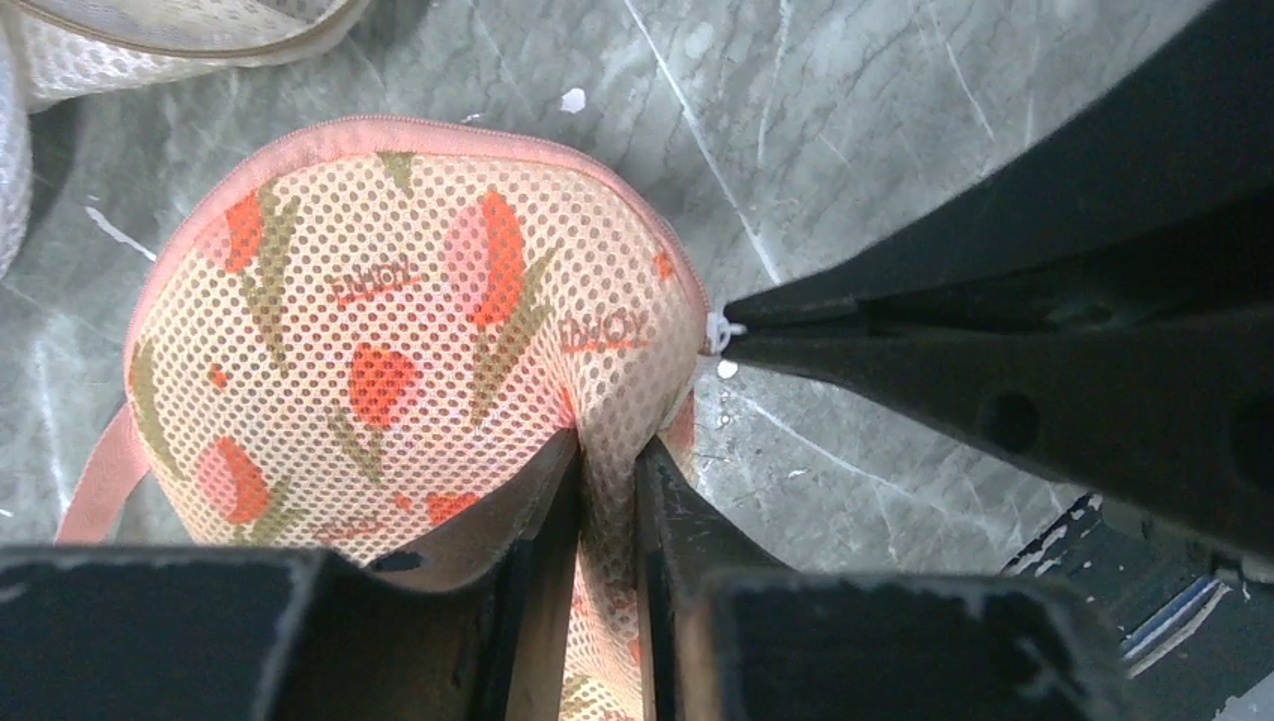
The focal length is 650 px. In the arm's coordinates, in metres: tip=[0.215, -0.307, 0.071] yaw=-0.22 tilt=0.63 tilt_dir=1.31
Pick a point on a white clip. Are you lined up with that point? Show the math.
White clip: at (723, 329)
Spot straight below the gripper: (608, 440)
Error right in the image: about 0.026 m
Error up in the image: about 0.026 m
Image right, in the arm's axes = (cos(yaw), sin(yaw)) = (cos(-0.22), sin(-0.22)) = (0.976, -0.218)
Image up, in the arm's axes = (-sin(yaw), cos(yaw)) = (0.218, 0.976)
Move = error right * image right + error up * image up = 0.026 * (0.976, -0.218) + 0.026 * (0.218, 0.976) = (0.031, 0.020) m
Target = tip + move = (0.215, -0.307) + (0.031, 0.020) = (0.246, -0.287) m
Length of the move = sqrt(0.031^2 + 0.020^2) = 0.037 m
Lined up (within 0.02 m)? 0.037 >= 0.02, so no
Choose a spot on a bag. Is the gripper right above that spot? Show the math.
Bag: at (422, 301)
Spot straight below the gripper: (608, 440)
Error right in the image: about -0.043 m
Error up in the image: about 0.030 m
Image right, in the arm's axes = (cos(yaw), sin(yaw)) = (cos(-0.22), sin(-0.22)) = (0.976, -0.218)
Image up, in the arm's axes = (-sin(yaw), cos(yaw)) = (0.218, 0.976)
Move = error right * image right + error up * image up = -0.043 * (0.976, -0.218) + 0.030 * (0.218, 0.976) = (-0.035, 0.039) m
Target = tip + move = (0.215, -0.307) + (-0.035, 0.039) = (0.180, -0.268) m
Length of the move = sqrt((-0.035)^2 + 0.039^2) = 0.052 m
Lined up (within 0.02 m)? 0.052 >= 0.02, so no
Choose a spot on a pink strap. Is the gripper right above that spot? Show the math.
Pink strap: at (113, 473)
Spot straight below the gripper: (608, 440)
Error right in the image: about -0.164 m
Error up in the image: about -0.036 m
Image right, in the arm's axes = (cos(yaw), sin(yaw)) = (cos(-0.22), sin(-0.22)) = (0.976, -0.218)
Image up, in the arm's axes = (-sin(yaw), cos(yaw)) = (0.218, 0.976)
Move = error right * image right + error up * image up = -0.164 * (0.976, -0.218) + (-0.036) * (0.218, 0.976) = (-0.168, 0.001) m
Target = tip + move = (0.215, -0.307) + (-0.168, 0.001) = (0.047, -0.306) m
Length of the move = sqrt((-0.168)^2 + 0.001^2) = 0.168 m
Lined up (within 0.02 m)? 0.168 >= 0.02, so no
